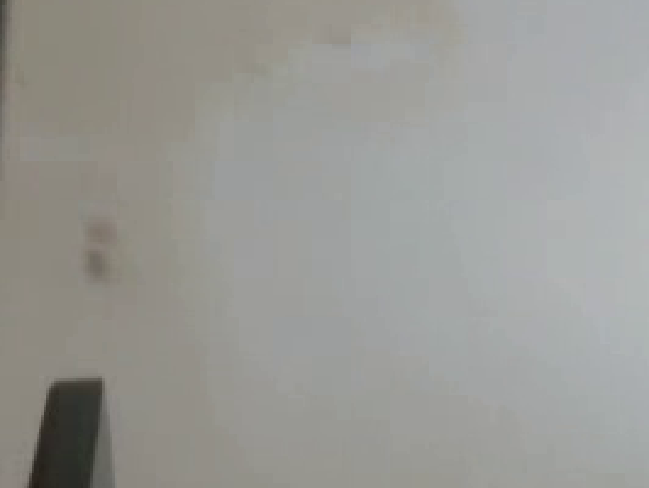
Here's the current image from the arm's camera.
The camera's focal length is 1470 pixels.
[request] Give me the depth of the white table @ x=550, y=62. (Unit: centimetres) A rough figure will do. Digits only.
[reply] 42
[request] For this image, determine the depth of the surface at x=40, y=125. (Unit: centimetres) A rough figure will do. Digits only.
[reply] 41
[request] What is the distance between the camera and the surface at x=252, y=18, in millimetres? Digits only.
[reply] 423
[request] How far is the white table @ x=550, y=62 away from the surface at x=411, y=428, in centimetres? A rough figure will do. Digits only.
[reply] 11
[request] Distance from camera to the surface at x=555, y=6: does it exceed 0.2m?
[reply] Yes
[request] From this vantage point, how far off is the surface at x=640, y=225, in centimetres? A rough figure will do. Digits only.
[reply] 42
